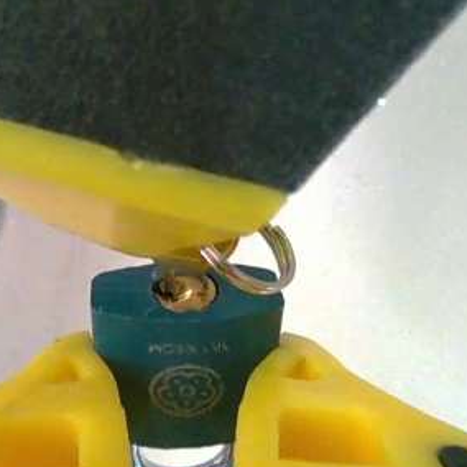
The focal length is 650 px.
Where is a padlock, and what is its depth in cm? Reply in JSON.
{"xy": [183, 365], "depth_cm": 8.1}
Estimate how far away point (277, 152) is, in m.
0.045
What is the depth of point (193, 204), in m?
0.049
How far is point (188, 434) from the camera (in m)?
0.085
